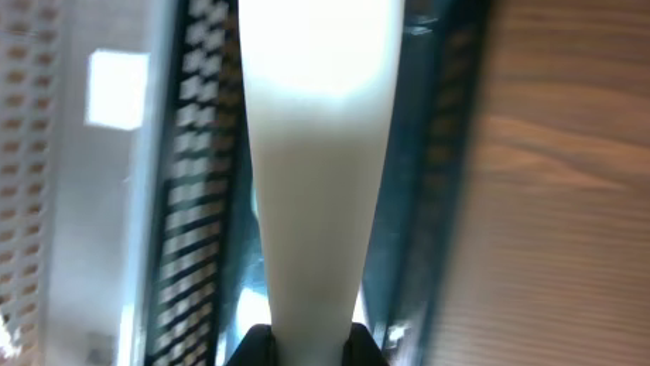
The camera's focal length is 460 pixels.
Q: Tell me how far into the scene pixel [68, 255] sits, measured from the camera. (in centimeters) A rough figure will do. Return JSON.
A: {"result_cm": 30}
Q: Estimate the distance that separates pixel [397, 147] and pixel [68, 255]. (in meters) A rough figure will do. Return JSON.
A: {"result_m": 0.23}
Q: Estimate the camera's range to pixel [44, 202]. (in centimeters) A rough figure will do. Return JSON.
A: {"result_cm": 30}
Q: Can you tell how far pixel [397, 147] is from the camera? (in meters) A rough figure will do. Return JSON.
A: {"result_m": 0.26}
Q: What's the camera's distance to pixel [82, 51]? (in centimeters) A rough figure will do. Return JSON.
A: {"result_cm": 28}
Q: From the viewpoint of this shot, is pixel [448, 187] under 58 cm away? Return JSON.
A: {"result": true}
